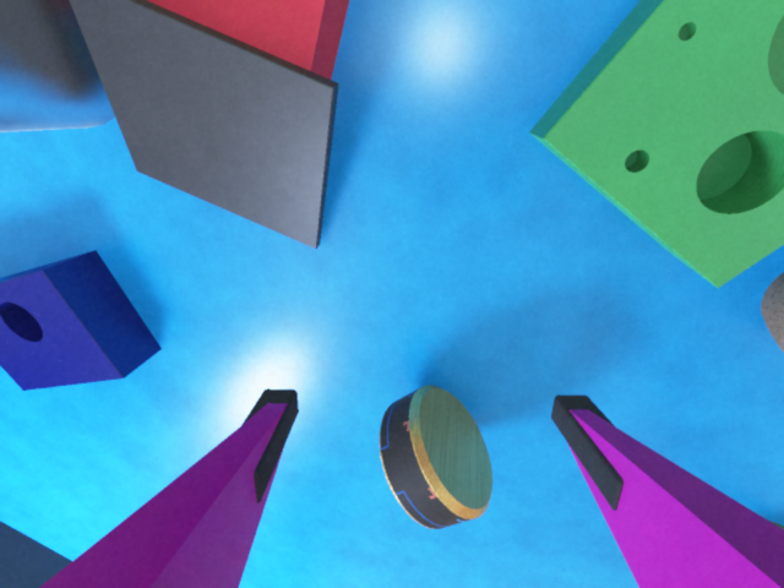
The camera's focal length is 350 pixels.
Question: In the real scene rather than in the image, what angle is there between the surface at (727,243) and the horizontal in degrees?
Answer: 0

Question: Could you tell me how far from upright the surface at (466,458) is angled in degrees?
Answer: 0

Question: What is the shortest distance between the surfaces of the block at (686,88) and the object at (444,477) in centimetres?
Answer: 15.4

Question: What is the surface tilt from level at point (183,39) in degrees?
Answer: 22

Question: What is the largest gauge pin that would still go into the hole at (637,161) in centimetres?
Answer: 0.9

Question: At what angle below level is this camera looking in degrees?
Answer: 60

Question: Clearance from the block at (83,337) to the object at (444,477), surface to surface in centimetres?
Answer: 21.2

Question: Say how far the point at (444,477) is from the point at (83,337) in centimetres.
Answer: 28.0

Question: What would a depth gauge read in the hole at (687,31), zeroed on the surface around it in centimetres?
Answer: 0.4

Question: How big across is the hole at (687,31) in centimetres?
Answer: 0.5

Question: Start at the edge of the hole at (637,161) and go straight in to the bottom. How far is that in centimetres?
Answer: 1.2

